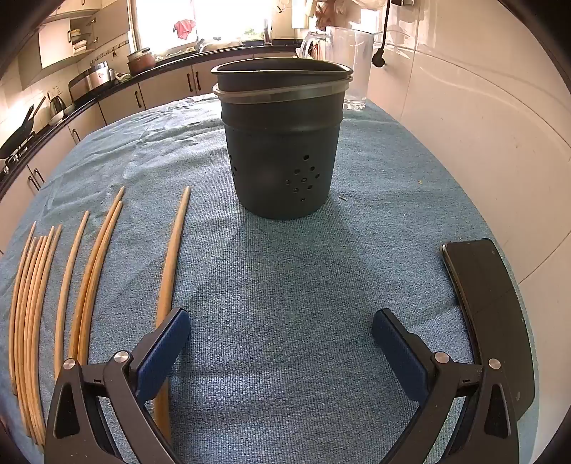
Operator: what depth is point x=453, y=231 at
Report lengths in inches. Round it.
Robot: 6 in.
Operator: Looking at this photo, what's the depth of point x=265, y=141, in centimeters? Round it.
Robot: 10 cm.
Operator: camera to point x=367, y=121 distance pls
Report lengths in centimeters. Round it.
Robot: 27 cm.
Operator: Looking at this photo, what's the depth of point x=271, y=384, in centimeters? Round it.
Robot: 9 cm.
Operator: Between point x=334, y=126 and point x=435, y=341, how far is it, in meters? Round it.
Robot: 0.14 m.
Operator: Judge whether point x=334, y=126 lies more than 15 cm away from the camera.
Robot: No.
